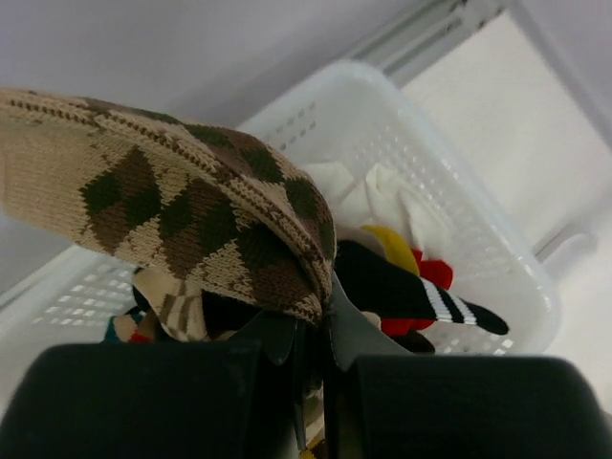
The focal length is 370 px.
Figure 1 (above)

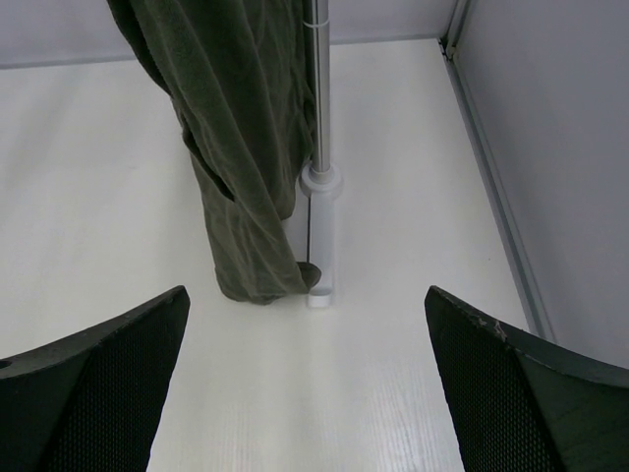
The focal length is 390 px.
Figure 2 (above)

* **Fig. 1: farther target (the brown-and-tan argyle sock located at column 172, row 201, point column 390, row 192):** point column 390, row 192
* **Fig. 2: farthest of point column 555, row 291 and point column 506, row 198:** point column 506, row 198
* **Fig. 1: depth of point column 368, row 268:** 273 mm
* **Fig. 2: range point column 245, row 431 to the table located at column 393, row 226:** 309 mm
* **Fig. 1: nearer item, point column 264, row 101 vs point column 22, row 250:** point column 22, row 250
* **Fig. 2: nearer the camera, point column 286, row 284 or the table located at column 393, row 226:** point column 286, row 284
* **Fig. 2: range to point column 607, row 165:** 381 mm
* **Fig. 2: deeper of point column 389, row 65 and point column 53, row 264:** point column 389, row 65
